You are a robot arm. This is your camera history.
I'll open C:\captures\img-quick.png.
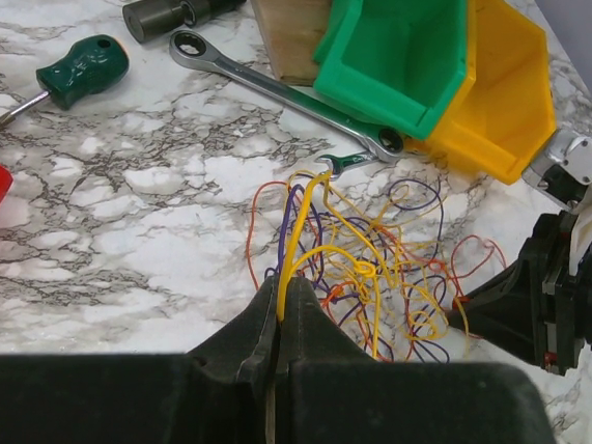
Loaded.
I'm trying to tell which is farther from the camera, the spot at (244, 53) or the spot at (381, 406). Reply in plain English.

Measured from the camera, the farther of the spot at (244, 53) and the spot at (381, 406) is the spot at (244, 53).

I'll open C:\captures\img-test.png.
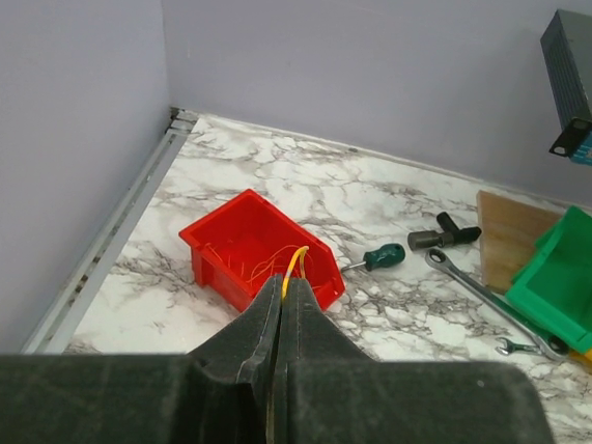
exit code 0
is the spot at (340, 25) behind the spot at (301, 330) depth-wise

Yep.

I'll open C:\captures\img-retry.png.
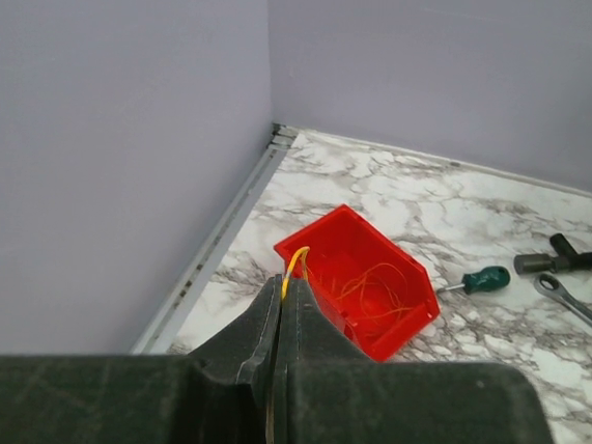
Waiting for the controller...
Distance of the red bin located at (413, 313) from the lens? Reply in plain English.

From where the picture was taken, the red bin located at (413, 313) is about 47.0cm away.

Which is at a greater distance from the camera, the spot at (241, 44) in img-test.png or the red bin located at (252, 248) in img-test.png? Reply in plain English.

In terms of distance to the camera, between the spot at (241, 44) in img-test.png and the red bin located at (252, 248) in img-test.png the larger belongs to the spot at (241, 44) in img-test.png.

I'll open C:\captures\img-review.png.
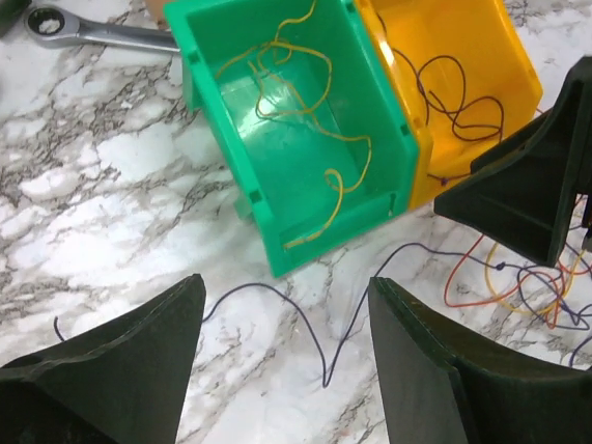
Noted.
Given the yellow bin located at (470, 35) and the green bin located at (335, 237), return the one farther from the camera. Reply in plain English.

Of the yellow bin located at (470, 35) and the green bin located at (335, 237), the one with the larger depth is the yellow bin.

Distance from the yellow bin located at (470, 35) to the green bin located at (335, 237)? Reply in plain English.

Measured in 3D, the distance from the green bin located at (335, 237) to the yellow bin located at (470, 35) is 22.0cm.

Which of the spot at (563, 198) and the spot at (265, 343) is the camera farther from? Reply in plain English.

Given the spot at (563, 198) and the spot at (265, 343), the farther one from the lens is the spot at (265, 343).

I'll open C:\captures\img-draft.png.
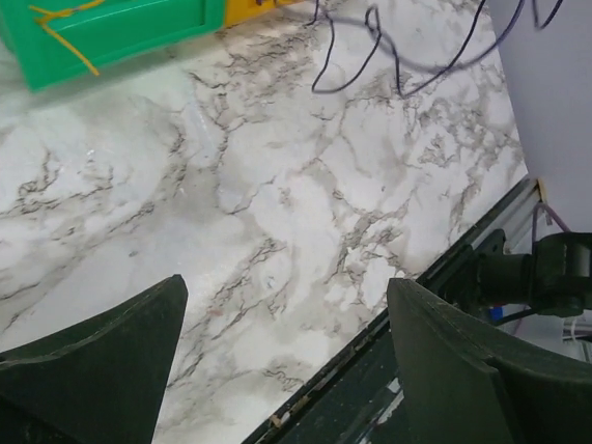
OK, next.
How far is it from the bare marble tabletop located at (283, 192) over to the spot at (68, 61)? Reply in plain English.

Going straight from the bare marble tabletop located at (283, 192) to the spot at (68, 61) covers 17.0cm.

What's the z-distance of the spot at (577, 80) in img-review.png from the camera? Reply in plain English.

The spot at (577, 80) in img-review.png sits 16.1cm from the camera.

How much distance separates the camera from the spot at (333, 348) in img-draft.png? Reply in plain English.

In camera coordinates, the spot at (333, 348) in img-draft.png has a depth of 34.3cm.

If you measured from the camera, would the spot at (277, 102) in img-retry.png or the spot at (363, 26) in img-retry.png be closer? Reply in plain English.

Depth-wise, of the spot at (277, 102) in img-retry.png and the spot at (363, 26) in img-retry.png, the nearer is the spot at (363, 26) in img-retry.png.

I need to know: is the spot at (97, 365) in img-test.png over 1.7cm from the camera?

Yep.

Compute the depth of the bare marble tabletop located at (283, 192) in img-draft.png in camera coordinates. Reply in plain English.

The distance from the camera to the bare marble tabletop located at (283, 192) in img-draft.png comes out to 32.4cm.

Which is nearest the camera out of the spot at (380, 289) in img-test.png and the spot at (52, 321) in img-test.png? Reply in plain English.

For the spot at (380, 289) in img-test.png versus the spot at (52, 321) in img-test.png, closer to the camera is the spot at (52, 321) in img-test.png.

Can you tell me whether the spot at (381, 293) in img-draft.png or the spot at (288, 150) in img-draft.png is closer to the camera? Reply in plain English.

Weighing the spot at (381, 293) in img-draft.png against the spot at (288, 150) in img-draft.png for camera distance, the nearer is the spot at (288, 150) in img-draft.png.

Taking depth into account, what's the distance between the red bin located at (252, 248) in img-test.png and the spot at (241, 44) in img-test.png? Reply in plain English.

The vector from the red bin located at (252, 248) in img-test.png to the spot at (241, 44) in img-test.png has a length of 35.5cm.

